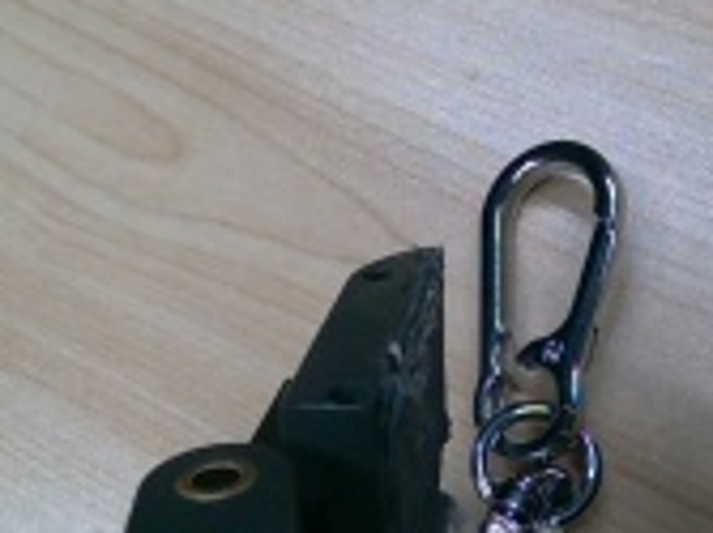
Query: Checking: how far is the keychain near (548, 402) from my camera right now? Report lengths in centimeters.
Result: 12.6 cm
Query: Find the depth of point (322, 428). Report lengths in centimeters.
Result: 7.5 cm
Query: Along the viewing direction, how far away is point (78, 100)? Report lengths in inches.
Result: 6.7 in
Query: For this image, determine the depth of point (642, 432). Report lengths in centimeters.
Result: 12.1 cm
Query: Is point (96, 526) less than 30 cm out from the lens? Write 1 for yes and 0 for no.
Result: 1
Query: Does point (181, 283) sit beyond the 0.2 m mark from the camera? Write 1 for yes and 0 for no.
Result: 0
